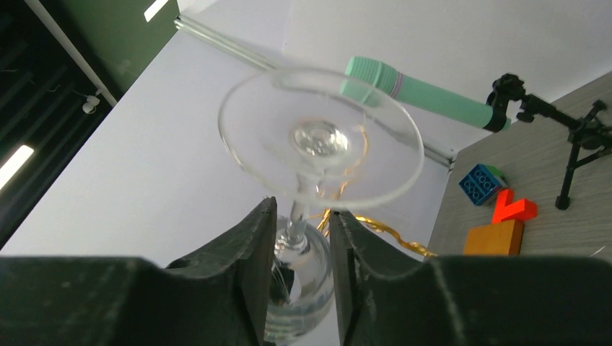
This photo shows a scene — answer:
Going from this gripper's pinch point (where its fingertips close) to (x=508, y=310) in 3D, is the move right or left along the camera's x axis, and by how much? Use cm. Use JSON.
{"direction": "right", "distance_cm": 2.3}

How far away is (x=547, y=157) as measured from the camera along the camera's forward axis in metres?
0.57

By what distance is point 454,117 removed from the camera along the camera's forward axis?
416mm

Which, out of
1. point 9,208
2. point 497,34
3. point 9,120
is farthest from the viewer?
point 9,208

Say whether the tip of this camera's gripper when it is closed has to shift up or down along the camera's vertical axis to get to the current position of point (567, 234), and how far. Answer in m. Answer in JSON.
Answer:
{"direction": "down", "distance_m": 0.072}

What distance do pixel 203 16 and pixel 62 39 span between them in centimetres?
122.1

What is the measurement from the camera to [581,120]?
1.415 ft

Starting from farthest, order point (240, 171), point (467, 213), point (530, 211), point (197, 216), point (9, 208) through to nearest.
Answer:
1. point (9, 208)
2. point (240, 171)
3. point (197, 216)
4. point (467, 213)
5. point (530, 211)

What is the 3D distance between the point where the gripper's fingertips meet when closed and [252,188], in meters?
0.72

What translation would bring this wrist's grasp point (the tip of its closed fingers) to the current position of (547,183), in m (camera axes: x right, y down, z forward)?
(0.419, 0.000, 0.387)

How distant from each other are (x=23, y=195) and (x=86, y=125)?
0.63 metres

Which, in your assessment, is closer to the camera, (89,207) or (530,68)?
(530,68)

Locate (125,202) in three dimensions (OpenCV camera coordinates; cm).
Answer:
(-45.9, 7.3, 78.2)

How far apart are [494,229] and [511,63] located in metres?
0.33

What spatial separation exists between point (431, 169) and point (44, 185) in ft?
8.36

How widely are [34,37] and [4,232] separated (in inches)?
50.43

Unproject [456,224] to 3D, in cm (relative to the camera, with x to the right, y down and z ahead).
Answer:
(35.6, 12.1, 74.4)

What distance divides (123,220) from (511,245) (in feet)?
2.75

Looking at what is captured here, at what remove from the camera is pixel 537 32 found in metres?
0.54

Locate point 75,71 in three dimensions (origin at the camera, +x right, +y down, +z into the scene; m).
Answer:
(-1.472, -0.649, 1.954)

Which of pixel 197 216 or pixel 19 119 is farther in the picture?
pixel 19 119

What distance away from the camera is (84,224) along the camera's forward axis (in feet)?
2.46

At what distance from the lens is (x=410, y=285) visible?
0.141 ft

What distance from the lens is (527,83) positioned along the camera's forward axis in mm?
639

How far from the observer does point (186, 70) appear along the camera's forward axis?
2.985 feet

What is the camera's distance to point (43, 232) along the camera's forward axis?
73.0cm

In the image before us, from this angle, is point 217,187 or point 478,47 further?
point 217,187
